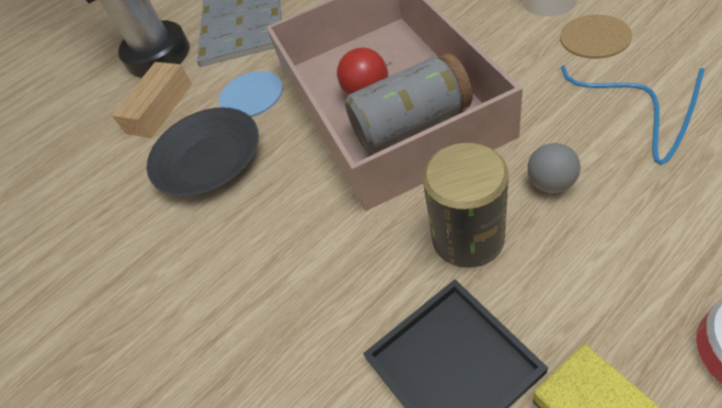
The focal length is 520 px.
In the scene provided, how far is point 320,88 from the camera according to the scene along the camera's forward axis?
72.1cm

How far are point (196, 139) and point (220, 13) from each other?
291 mm

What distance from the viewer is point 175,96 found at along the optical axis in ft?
2.49

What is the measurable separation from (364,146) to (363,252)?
0.14 meters

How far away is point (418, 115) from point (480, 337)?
253 millimetres

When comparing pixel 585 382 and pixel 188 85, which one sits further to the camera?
pixel 188 85

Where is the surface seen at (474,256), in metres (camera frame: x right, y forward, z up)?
(0.108, 0.495, -0.051)

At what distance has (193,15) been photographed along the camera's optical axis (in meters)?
0.91

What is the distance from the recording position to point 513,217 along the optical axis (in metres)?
0.54

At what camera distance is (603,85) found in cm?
62.1

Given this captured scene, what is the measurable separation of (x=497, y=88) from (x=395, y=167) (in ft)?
0.51

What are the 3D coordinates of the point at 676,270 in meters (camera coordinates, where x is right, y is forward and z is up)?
(0.290, 0.476, -0.061)

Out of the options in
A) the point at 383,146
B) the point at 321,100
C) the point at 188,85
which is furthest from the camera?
the point at 188,85

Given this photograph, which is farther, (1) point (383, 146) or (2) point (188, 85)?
(2) point (188, 85)

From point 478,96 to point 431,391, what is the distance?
1.202 ft

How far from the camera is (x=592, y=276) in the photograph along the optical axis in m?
0.49

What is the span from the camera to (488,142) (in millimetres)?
588

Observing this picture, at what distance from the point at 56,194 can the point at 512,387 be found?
2.046ft

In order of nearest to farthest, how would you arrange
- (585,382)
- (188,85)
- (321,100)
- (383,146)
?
(585,382) < (383,146) < (321,100) < (188,85)

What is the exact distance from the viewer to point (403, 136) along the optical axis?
0.60 metres

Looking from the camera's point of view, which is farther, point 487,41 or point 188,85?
point 188,85

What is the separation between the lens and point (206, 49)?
82.0 cm

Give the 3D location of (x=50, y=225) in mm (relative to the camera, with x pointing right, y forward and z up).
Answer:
(-400, 667, -28)
